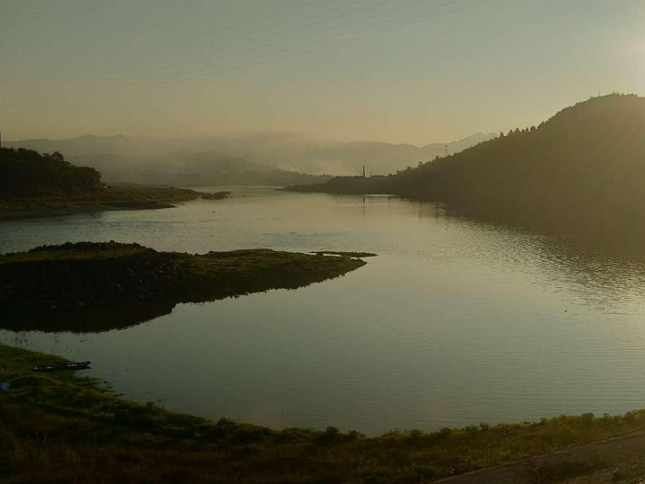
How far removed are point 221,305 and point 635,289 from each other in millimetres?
34405

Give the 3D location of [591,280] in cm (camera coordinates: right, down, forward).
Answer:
(2471, 359, 5710)

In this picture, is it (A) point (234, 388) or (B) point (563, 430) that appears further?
(A) point (234, 388)

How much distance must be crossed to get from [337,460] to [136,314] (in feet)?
107

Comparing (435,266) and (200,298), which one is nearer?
(200,298)

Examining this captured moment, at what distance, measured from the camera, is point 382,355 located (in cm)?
3399

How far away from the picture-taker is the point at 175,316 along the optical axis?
47.3 m

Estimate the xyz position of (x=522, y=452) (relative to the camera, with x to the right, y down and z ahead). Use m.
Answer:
(5.74, 6.05, 18.09)

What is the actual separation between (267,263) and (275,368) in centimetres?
3309

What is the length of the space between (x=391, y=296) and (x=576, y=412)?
89.7 ft

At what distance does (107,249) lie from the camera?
61.7 m

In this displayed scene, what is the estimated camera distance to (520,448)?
18.6m

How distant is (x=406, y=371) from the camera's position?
31030 mm

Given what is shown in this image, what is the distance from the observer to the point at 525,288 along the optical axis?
5419 cm

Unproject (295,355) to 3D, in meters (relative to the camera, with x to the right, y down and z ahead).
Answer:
(-1.40, 6.11, 34.64)

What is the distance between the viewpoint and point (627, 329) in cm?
3872

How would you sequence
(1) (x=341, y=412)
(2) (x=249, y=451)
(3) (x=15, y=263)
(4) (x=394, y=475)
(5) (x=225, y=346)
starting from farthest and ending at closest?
(3) (x=15, y=263) > (5) (x=225, y=346) > (1) (x=341, y=412) > (2) (x=249, y=451) > (4) (x=394, y=475)

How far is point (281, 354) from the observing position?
34944 mm

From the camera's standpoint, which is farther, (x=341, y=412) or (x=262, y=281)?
(x=262, y=281)

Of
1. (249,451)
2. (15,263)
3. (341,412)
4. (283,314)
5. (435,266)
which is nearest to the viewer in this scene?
(249,451)

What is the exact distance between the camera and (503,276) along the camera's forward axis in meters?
61.4

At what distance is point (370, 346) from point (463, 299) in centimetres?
1612

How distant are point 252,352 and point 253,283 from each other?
24171 mm
